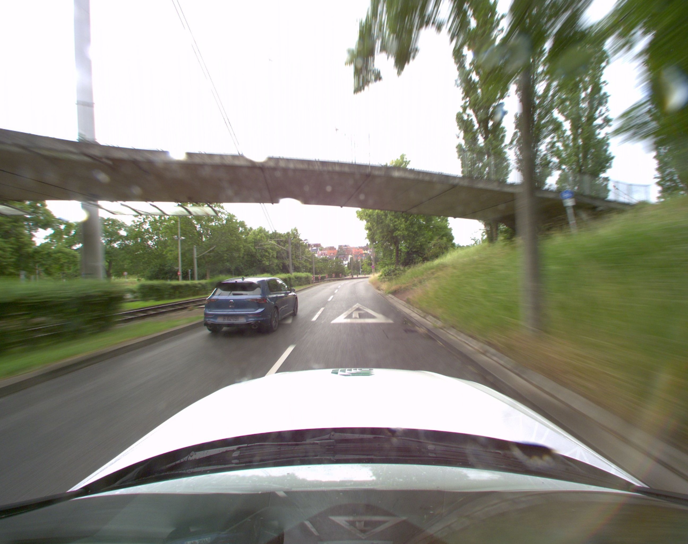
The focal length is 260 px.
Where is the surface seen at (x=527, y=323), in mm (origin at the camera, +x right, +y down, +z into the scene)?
(2576, 763, 3720)

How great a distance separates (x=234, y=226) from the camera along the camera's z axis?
162 ft

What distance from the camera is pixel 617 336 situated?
8.76 feet

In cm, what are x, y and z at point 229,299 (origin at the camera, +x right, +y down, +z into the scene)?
(-260, 63, 565)

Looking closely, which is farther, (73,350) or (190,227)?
(190,227)

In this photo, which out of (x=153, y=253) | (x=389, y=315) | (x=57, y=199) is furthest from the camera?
(x=153, y=253)

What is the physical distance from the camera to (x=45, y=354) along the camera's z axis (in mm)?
4700

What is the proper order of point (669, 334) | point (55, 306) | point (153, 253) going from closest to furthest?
point (669, 334) < point (55, 306) < point (153, 253)

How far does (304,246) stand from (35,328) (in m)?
71.3

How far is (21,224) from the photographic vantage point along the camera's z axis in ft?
92.5

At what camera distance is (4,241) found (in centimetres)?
2653

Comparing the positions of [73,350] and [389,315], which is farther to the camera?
[389,315]

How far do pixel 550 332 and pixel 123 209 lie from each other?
56.2 feet

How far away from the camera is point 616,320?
300cm

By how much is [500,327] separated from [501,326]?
332 millimetres

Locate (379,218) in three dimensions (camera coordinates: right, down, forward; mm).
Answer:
(2286, -3757, 18908)

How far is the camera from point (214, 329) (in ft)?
18.2

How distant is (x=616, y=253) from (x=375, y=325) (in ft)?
18.4

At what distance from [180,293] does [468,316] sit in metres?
19.4

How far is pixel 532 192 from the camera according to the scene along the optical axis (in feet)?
12.9

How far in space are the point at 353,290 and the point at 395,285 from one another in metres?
6.79

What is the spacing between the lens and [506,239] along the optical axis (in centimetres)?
1749

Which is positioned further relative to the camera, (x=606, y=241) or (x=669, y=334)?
(x=606, y=241)
